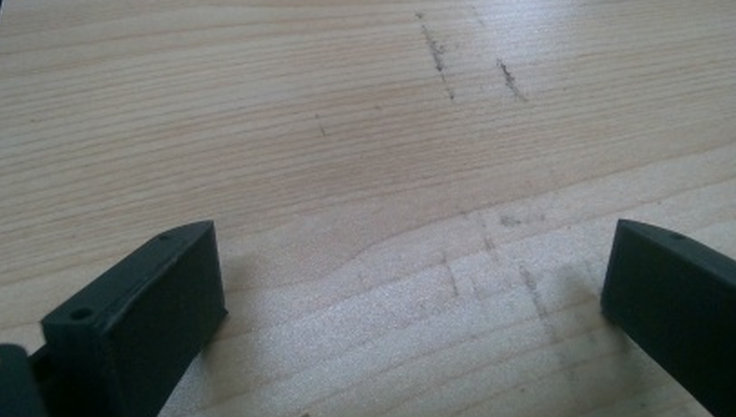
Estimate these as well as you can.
Please tell me the depth of the point at (35,236) as seen from the camera. Around 0.107 m.
From the camera, how far is the point at (474,410)? Around 0.086 m.
What is the depth value of the point at (457,48)? Around 0.137 m.
From where the camera stands, is the point at (329,381) or the point at (225,202) closer? The point at (329,381).
Can you tell how far the point at (38,318) is from the camera? Around 0.097 m.
